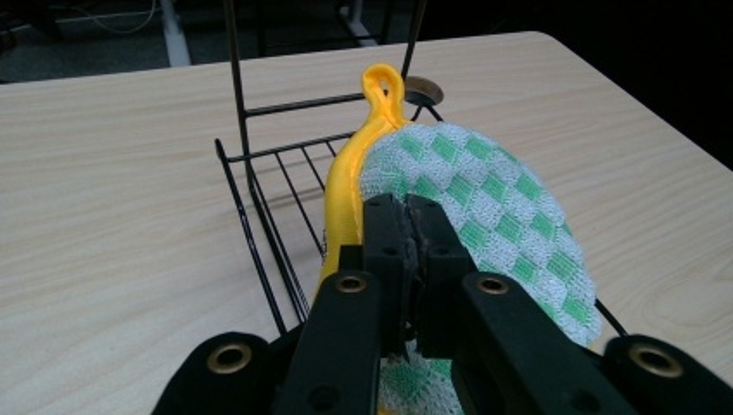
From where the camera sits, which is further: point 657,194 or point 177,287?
point 657,194

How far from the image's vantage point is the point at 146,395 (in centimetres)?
17.7

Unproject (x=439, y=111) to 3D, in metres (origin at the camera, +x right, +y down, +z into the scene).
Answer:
(0.070, -0.089, 0.350)

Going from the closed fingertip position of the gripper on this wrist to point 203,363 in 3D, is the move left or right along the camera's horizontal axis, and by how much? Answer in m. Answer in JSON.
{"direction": "left", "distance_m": 0.036}

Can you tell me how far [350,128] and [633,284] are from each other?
240mm

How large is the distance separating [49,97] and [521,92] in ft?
1.390

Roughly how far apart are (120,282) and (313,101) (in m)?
0.152

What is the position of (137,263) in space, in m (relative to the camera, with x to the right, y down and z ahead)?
(-0.132, 0.033, 0.216)

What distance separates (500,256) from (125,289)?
0.197 metres

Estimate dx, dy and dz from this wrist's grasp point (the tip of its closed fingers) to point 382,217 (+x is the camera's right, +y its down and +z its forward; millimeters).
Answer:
(-6, -4, -15)

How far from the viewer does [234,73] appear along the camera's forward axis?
0.634ft

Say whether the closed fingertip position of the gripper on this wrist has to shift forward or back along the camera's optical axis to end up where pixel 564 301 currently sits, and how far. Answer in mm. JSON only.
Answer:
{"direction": "forward", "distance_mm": 19}

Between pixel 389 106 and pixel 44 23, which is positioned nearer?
pixel 389 106

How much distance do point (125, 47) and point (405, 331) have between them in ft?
5.462

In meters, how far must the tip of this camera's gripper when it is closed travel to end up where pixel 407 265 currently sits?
0.029

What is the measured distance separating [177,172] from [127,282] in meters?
0.086

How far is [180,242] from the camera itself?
9.01 inches

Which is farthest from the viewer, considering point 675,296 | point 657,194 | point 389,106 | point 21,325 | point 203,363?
point 657,194

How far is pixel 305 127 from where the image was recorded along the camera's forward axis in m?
0.310

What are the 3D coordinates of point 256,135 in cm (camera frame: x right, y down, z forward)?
(-8.5, -5.6, 29.4)

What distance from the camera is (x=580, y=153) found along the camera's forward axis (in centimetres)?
34.3

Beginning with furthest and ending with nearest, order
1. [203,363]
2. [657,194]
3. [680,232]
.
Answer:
[657,194] > [680,232] > [203,363]

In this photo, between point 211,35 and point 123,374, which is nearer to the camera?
point 123,374

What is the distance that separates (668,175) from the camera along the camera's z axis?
1.129 ft

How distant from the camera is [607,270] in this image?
0.865 ft

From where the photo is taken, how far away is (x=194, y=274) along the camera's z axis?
0.218m

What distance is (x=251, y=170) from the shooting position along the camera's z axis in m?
0.247
